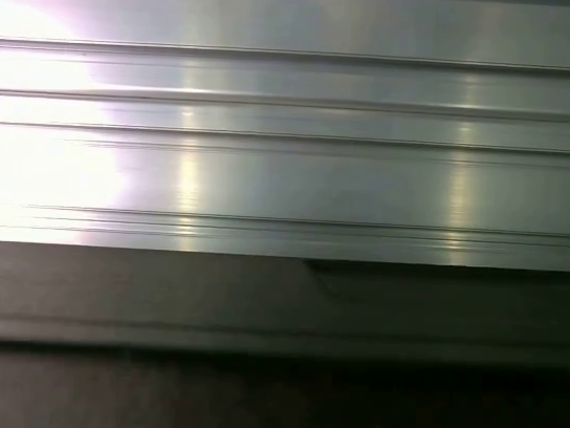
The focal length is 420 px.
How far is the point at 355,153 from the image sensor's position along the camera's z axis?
218mm

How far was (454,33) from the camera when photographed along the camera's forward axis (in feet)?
0.630

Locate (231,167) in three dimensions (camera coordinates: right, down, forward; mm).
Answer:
(-29, -25, 224)

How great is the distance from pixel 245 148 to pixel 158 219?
0.211ft

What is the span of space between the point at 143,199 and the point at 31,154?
0.063 m

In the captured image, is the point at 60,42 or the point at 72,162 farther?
the point at 72,162

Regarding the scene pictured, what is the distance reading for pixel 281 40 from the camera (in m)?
0.196

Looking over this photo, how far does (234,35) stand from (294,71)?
1.29 inches

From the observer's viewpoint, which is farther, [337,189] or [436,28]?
[337,189]

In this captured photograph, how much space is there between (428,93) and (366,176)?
0.051 meters

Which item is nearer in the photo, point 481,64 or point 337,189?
point 481,64

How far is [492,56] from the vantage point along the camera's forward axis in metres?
0.191

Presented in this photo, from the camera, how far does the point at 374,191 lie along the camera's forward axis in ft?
0.740

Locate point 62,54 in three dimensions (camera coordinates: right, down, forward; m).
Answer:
(-0.108, -0.077, 0.205)

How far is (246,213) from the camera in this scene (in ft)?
0.762

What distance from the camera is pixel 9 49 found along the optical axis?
20.6 centimetres

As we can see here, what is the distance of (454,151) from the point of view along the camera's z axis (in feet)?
0.707

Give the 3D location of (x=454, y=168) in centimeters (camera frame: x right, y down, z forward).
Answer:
(9.0, -2.4, 21.9)

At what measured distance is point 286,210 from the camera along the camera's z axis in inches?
9.09

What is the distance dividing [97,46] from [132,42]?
0.017m

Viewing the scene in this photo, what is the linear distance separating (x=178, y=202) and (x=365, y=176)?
103 millimetres
